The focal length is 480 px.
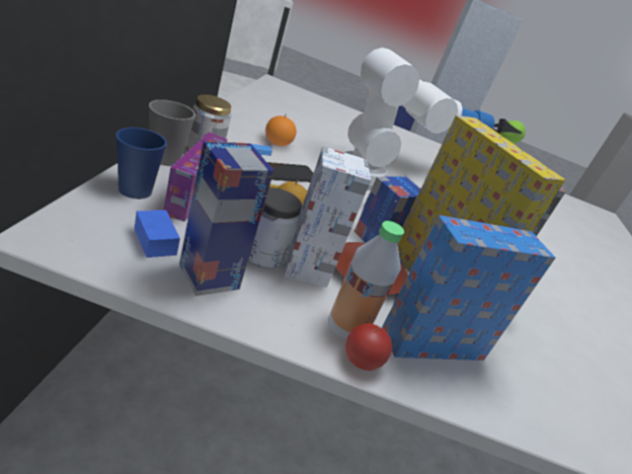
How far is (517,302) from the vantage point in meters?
0.675

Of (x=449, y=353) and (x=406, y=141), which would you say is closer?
(x=449, y=353)

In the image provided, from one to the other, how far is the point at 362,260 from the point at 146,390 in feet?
3.174

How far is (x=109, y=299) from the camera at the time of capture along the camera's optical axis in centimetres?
64.6

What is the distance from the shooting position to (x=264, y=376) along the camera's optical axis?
59.17 inches

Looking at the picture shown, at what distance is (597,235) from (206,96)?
3.773 feet

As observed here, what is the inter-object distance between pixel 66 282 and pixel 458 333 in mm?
536

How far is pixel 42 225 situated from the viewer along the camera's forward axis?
70.5cm

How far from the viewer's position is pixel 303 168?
1.102 metres

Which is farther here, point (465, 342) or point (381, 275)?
point (465, 342)

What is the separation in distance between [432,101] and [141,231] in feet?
2.424

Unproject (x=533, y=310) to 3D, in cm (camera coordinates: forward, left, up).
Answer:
(91.4, -42.5, -14.4)

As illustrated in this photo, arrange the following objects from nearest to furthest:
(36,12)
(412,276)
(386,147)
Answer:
(412,276)
(36,12)
(386,147)

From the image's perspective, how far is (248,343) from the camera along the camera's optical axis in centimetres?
63.5

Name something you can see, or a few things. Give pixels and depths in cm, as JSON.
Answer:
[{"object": "bottle", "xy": [367, 281], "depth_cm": 63.8}, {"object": "box", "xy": [386, 205], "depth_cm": 87.3}, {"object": "cup", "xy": [138, 161], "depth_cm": 77.6}]

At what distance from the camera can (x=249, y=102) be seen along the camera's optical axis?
1.367m

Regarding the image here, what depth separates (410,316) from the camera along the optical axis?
66.5cm

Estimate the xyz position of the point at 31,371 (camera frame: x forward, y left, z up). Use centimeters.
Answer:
(121.8, 68.6, -32.6)
